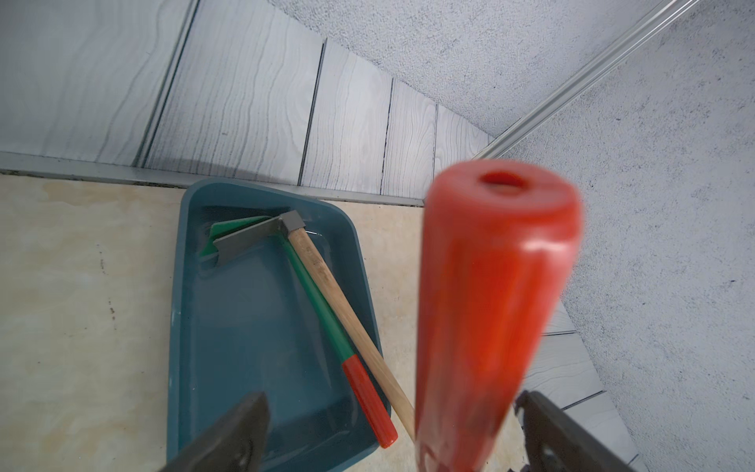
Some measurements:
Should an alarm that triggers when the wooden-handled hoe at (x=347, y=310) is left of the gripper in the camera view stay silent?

No

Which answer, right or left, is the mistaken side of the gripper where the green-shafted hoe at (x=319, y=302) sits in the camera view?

Right

